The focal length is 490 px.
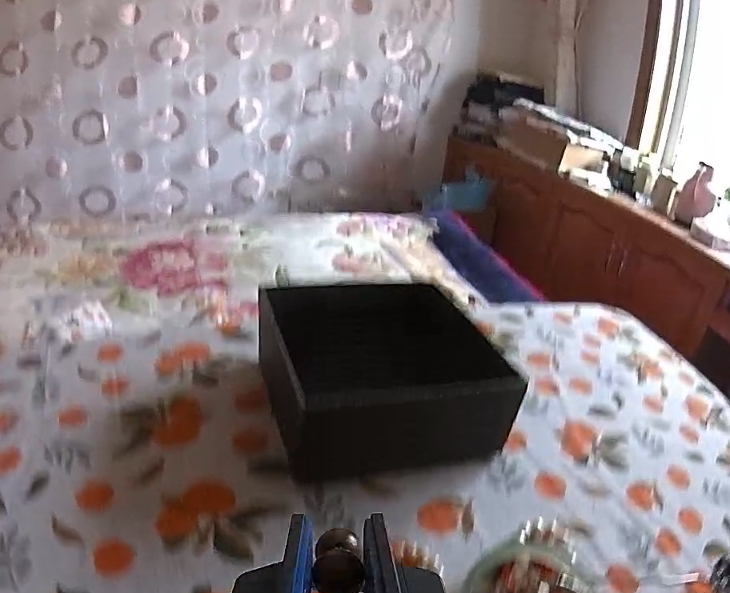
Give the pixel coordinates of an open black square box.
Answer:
(388, 383)

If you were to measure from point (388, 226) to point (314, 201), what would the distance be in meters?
0.82

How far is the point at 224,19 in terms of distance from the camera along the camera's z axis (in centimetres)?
172.6

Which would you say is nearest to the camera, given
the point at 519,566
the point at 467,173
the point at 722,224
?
the point at 519,566

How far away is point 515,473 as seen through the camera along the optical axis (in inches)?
10.60

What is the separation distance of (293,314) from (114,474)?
15.3 cm

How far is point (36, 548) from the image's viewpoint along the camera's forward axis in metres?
0.17

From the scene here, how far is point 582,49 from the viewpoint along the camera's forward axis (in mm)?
1933

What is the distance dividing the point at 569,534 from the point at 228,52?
6.721ft

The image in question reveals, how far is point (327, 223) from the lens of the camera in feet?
4.68

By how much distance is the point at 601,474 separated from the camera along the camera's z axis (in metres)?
0.28

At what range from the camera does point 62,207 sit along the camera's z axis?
70.39 inches

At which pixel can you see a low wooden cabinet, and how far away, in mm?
[644, 255], 1382 mm

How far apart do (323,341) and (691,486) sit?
0.937ft

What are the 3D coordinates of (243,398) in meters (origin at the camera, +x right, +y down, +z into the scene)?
(-0.076, 0.063, 0.299)

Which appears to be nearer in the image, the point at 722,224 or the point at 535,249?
the point at 722,224

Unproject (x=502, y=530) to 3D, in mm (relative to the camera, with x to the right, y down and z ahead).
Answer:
(74, 119, 229)

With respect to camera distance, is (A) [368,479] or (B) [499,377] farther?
(B) [499,377]

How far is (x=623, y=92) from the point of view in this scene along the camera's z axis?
1795 mm
